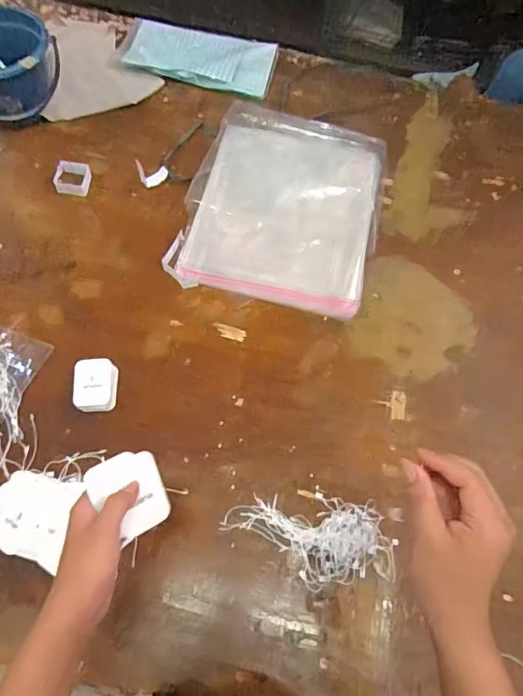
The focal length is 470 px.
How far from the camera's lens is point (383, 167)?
89.3 cm

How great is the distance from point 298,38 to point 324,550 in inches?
81.82

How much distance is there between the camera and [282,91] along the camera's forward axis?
38.12 inches

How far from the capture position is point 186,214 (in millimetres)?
829

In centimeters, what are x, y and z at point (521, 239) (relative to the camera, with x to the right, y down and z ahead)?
(47.6, -19.9, 85.5)

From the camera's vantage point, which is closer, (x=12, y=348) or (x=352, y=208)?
(x=12, y=348)

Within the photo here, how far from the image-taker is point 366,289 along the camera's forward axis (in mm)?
786

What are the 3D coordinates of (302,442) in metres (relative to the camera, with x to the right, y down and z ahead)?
(0.059, 0.136, 0.671)

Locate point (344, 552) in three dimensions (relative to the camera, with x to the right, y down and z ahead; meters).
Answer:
(0.107, 0.264, 0.603)

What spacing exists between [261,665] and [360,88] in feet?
3.470

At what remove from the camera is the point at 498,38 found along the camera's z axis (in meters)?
1.592

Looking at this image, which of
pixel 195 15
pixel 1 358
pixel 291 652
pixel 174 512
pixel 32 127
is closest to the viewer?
pixel 291 652

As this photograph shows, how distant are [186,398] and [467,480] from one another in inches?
17.60

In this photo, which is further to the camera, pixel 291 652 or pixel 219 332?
pixel 219 332

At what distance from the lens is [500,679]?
1.022ft

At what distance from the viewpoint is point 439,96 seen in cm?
101.6

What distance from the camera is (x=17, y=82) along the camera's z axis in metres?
0.827

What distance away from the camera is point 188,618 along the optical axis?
22.53 inches

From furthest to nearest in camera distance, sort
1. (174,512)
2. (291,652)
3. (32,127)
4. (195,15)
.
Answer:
(195,15) → (32,127) → (174,512) → (291,652)

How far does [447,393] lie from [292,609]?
1.252 ft

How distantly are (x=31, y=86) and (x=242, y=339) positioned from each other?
2.002ft

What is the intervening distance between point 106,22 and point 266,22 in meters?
1.202

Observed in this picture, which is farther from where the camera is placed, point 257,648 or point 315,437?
point 315,437
